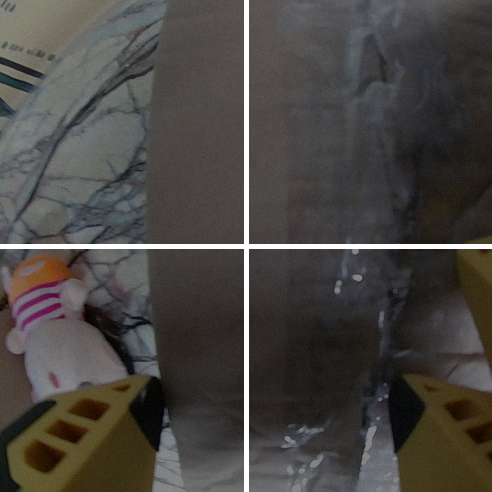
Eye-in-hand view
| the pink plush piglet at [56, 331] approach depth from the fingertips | 96 mm |
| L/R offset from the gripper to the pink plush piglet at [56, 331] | Left by 175 mm |
